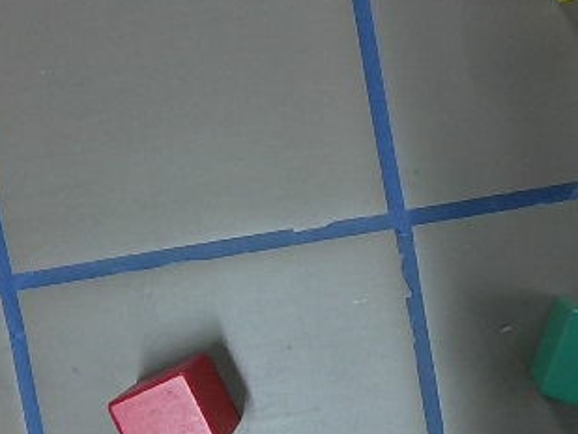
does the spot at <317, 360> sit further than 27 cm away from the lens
yes
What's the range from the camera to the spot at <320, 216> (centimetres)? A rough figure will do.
51 cm
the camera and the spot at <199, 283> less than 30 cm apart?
no
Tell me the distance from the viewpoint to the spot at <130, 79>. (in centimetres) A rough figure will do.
52 cm
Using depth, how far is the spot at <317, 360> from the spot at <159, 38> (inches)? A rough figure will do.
8 in
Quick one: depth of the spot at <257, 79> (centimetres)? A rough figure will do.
51 cm
